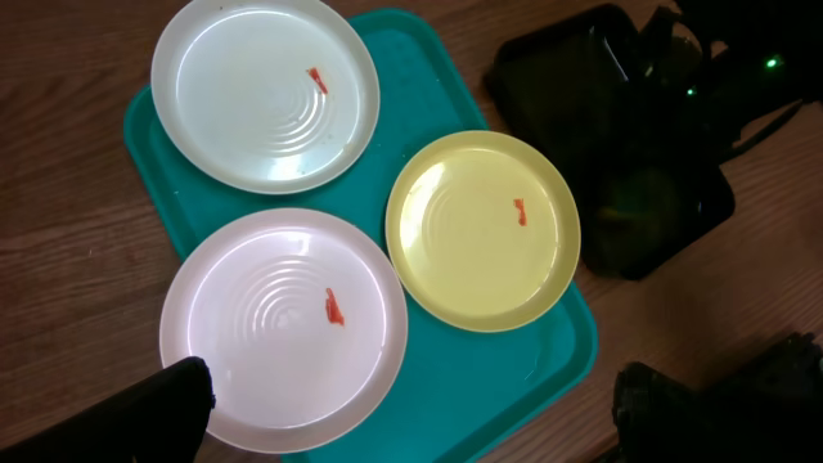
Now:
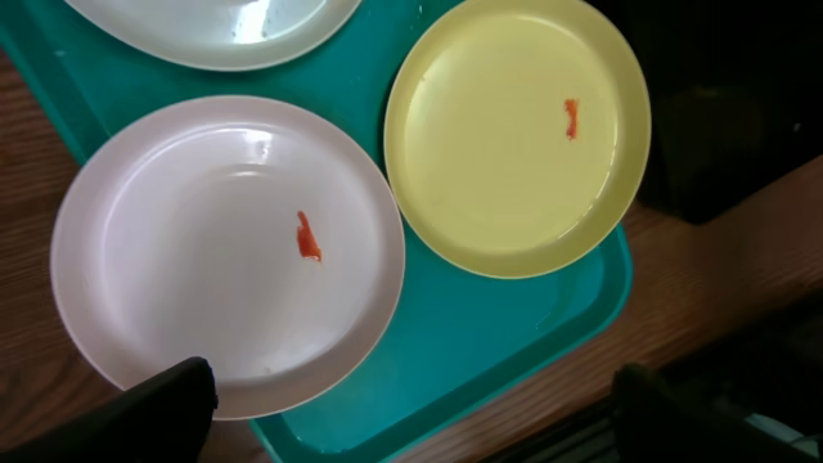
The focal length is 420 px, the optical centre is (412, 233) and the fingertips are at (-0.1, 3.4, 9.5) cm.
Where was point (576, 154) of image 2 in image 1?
[528, 237]
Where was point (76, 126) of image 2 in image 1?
[182, 236]
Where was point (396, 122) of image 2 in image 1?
[394, 223]
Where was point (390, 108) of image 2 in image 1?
[388, 213]
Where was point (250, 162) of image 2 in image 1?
[293, 254]
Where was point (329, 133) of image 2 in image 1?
[347, 230]
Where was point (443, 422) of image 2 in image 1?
out of view
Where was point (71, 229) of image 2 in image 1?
[173, 306]
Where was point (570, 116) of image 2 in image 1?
[519, 210]
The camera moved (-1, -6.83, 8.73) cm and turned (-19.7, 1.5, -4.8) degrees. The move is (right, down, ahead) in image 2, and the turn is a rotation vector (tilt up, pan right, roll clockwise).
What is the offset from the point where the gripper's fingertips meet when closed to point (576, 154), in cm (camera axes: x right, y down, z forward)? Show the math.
In image 1: (528, 237)
Lens distortion: small
Corrected for the turn = (528, 237) rotated by (19.7, -1.5, 4.8) degrees = (528, 98)
Shift in y = 98 − 154 = -56 px
Pixels from centre = 98 − 233 = -135 px
Depth = (focal length × move down − pixels from centre × move ahead) / shift = (420 × (-6.83) − (-135) × 8.73) / (-56) = (-2868.6 − (-1178.55)) / (-56) = -1690.05 / (-56) = 30.2 cm
Right of the camera = (x − centre x) × depth / focal length = (576 − 412) × 30.2 / 420 = 11.8 cm
Down from the camera = (y − centre y) × depth / focal length = (154 − 233) × 30.2 / 420 = -5.7 cm
From the fingertips = (right, down, depth) − fingertips = (11.8, -5.7, 30.2) − (-0.1, 3.4, 9.5) = (11.9, -9.1, 20.7) cm
Would closing now pinch that exact spot? no
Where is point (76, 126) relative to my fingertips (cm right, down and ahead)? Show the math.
In image 1: (182, 236)
Lens distortion: small
Corrected for the turn = (182, 236) rotated by (19.7, -1.5, 4.8) degrees = (158, 63)
Shift in x = 158 − 76 = 82 px
Pixels from centre = 158 − 412 = -254 px
Depth = (focal length × move right − pixels from centre × move ahead) / shift = (420 × (-1) − (-254) × 8.73) / 82 = (-420 − (-2217.42)) / 82 = 1797.42 / 82 = 21.9 cm
Right of the camera ≈ -17.8 cm
Down from the camera ≈ -5.7 cm
From the fingertips = (right, down, depth) − fingertips = (-17.8, -5.7, 21.9) − (-0.1, 3.4, 9.5) = (-17.7, -9.1, 12.4) cm
Would closing now pinch that exact spot? no
